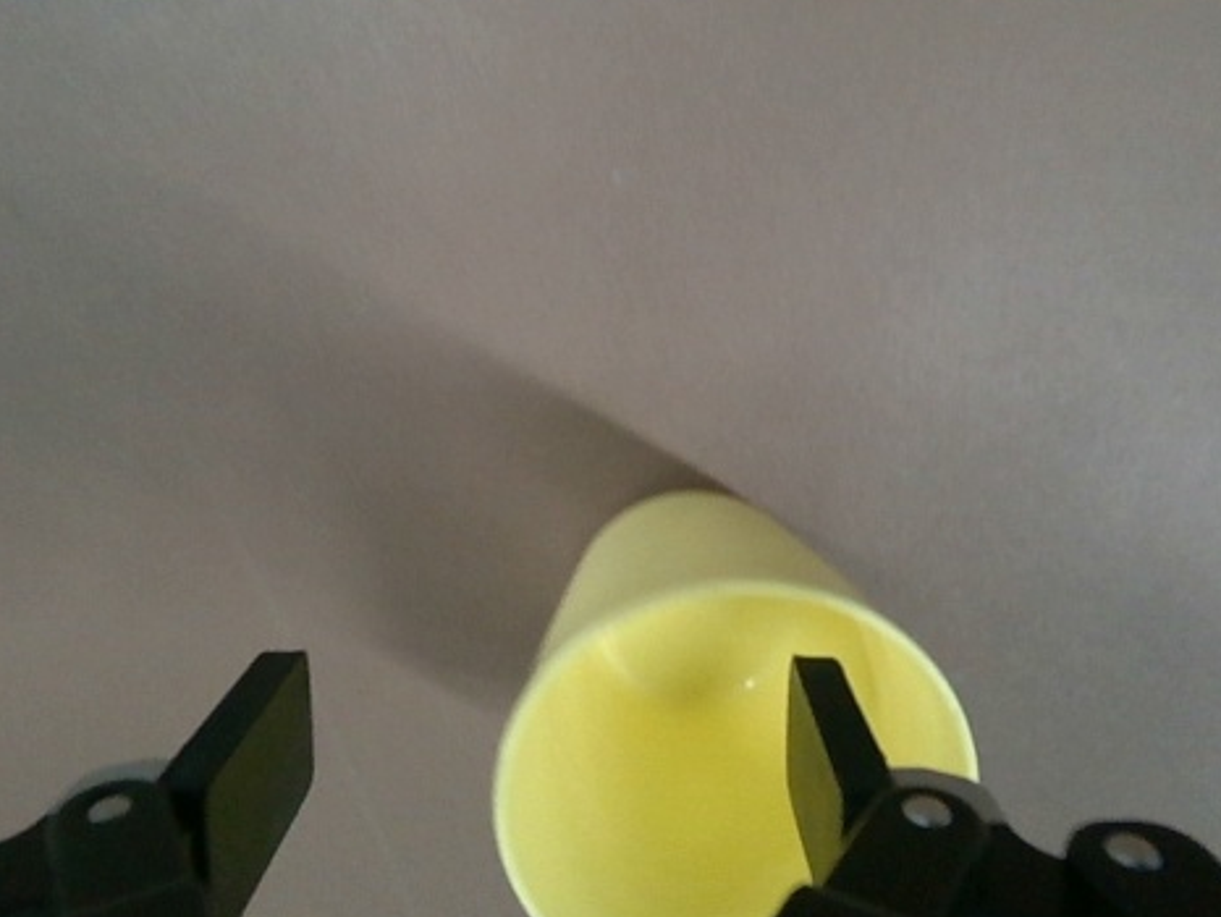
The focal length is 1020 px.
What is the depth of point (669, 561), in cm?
17.8
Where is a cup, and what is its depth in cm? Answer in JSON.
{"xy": [640, 789], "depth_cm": 20.6}
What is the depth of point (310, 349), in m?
0.230
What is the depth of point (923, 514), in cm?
23.6
